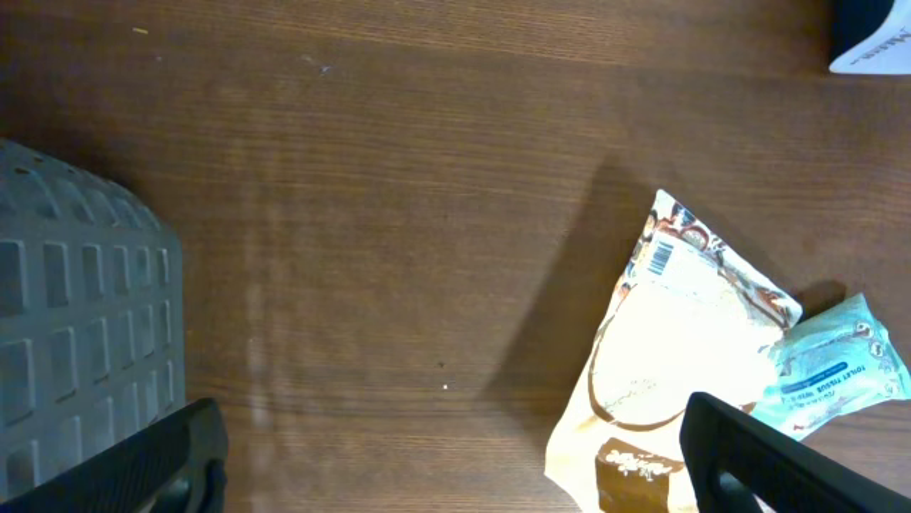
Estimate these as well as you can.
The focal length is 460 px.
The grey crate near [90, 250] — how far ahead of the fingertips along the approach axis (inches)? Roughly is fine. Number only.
5
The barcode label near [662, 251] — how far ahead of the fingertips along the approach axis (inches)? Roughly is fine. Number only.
9
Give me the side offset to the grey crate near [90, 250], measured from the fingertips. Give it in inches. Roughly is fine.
left by 7
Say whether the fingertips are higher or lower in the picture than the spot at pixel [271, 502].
higher
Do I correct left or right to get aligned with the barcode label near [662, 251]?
right
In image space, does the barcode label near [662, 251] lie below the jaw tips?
no
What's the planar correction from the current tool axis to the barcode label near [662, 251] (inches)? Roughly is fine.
right by 6 / down by 3
